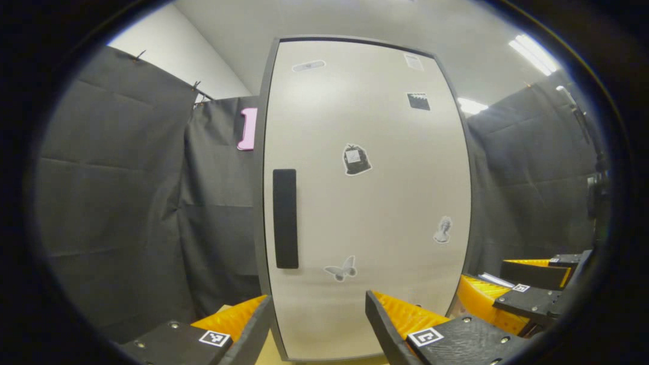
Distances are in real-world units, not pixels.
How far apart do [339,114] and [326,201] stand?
0.164 metres

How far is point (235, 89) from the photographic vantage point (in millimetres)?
2124

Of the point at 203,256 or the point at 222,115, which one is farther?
the point at 222,115

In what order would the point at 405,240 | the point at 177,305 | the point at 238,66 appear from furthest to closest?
the point at 238,66 → the point at 177,305 → the point at 405,240

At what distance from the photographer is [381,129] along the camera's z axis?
30.2 centimetres

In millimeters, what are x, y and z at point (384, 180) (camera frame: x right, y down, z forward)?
(93, -4, 292)

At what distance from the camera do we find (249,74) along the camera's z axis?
2236 mm

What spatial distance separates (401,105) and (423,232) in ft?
0.852

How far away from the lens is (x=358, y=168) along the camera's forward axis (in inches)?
11.51

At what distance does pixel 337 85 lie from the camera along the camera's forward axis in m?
0.312

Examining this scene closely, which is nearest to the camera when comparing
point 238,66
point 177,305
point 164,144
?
point 177,305

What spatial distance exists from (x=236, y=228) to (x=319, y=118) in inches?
31.62

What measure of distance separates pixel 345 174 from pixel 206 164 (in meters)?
0.947

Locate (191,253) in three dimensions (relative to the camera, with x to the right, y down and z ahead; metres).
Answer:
(-0.716, 0.424, 0.791)

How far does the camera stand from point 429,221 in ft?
0.946

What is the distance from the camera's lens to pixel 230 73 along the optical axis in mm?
1948

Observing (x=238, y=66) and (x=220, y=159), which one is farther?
(x=238, y=66)

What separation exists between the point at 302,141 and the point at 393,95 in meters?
0.202

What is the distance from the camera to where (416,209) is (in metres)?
0.289

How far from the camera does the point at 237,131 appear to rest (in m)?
1.049

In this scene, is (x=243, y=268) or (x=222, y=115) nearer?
(x=243, y=268)

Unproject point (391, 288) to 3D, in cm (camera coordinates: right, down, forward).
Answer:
(12.0, 20.8, 27.7)

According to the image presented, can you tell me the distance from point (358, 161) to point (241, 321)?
273mm
